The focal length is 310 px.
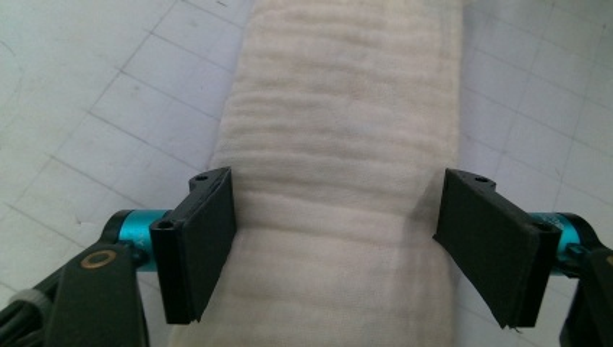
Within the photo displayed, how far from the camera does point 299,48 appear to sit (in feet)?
0.34

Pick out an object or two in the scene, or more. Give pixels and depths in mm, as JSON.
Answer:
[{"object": "cloth", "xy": [340, 145], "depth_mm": 95}]

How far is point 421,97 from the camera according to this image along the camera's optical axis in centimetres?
10.4

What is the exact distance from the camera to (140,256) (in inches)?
2.76

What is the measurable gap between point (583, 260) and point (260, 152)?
0.258 ft

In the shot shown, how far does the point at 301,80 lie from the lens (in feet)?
0.33

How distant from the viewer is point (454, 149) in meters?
0.10

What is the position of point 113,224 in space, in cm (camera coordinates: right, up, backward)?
(-4.5, -1.2, -7.2)

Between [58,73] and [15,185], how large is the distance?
0.04 meters

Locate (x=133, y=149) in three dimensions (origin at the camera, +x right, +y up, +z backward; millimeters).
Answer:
(-62, 9, -111)

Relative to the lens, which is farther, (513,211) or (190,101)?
(190,101)

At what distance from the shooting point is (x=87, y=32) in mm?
122

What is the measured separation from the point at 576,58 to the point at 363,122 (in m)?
0.11

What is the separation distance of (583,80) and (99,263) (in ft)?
0.60

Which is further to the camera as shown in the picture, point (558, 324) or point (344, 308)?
point (558, 324)

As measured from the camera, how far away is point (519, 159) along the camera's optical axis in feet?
0.40

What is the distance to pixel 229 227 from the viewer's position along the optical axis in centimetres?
8.5

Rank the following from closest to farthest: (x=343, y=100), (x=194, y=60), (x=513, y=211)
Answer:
(x=513, y=211), (x=343, y=100), (x=194, y=60)
